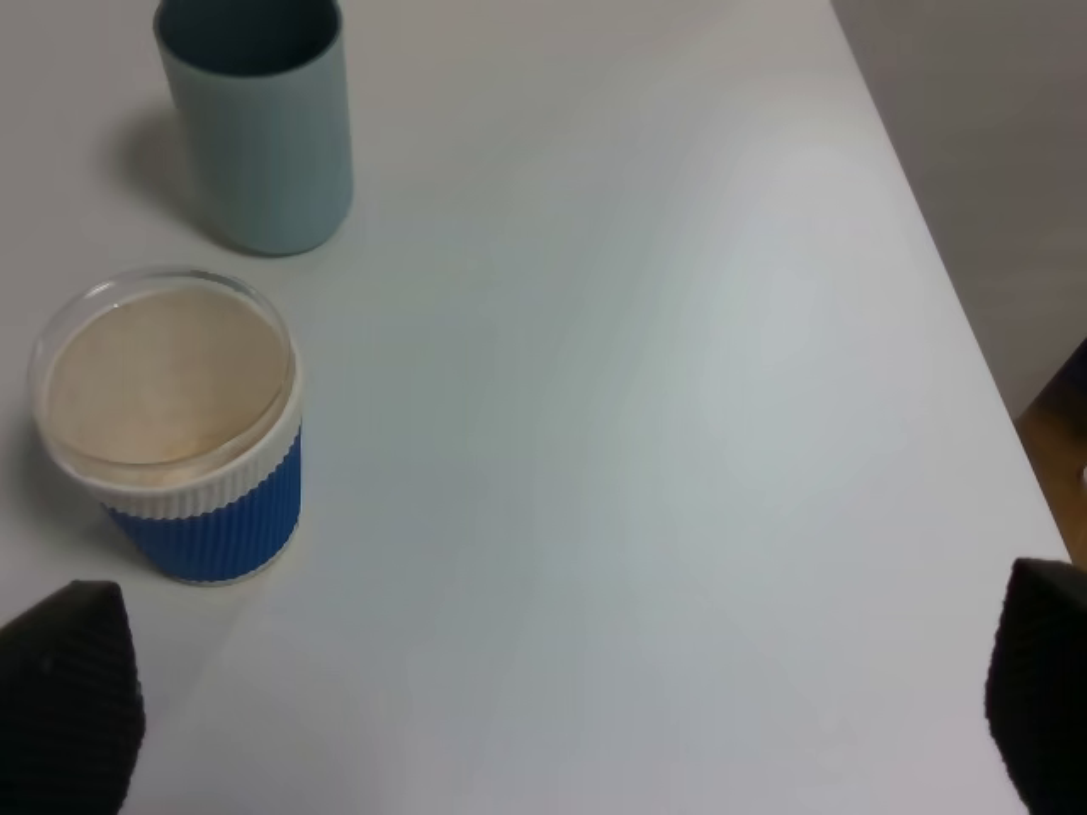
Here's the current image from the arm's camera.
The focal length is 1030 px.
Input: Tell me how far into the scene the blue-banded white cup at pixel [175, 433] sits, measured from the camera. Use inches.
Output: 13.2 inches.
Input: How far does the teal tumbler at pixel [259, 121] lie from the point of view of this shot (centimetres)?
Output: 38.1 centimetres.
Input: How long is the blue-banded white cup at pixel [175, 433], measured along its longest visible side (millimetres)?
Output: 100 millimetres.
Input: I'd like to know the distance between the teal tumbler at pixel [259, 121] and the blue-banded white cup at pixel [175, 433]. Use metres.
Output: 0.123 metres.
